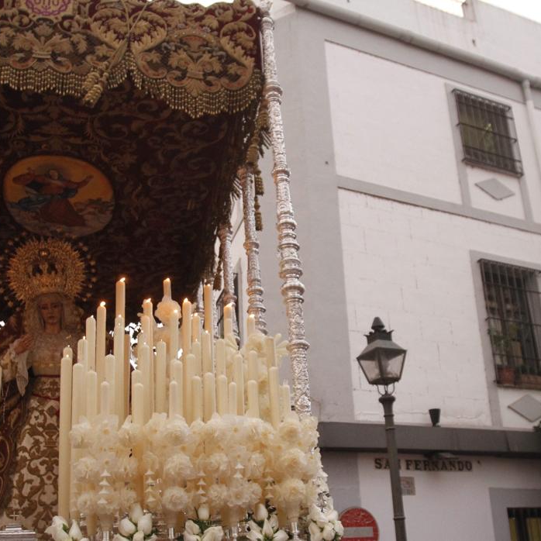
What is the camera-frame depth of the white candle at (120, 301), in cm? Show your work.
Edge pixels: (120, 277), (120, 319)
True size parallel to the image plane ≈ 20.3 cm
Apparent size = 319 − 277 = 42 px
Focal length ≈ 740 px
Distance = focal length × true size / apparent size = 740 × 20.3 / 42 = 357.7 cm
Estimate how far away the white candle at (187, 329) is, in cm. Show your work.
Edge pixels: (187, 299), (185, 352)
True size parallel to the image plane ≈ 24.6 cm
Apparent size = √((187 − 185)² + (352 − 299)²) = 53 px
Distance = focal length × true size / apparent size = 740 × 24.6 / 53 = 343.5 cm
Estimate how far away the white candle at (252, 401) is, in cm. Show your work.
Edge pixels: (252, 379), (253, 417)
True size parallel to the image plane ≈ 16.7 cm
Apparent size = √((253 − 252)² + (417 − 379)²) = 38 px
Distance = focal length × true size / apparent size = 740 × 16.7 / 38 = 325.2 cm
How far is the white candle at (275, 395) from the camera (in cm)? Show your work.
Edge pixels: (272, 366), (276, 424)
True size parallel to the image plane ≈ 26.8 cm
Apparent size = √((276 − 272)² + (424 − 366)²) = 58 px
Distance = focal length × true size / apparent size = 740 × 26.8 / 58 = 341.9 cm
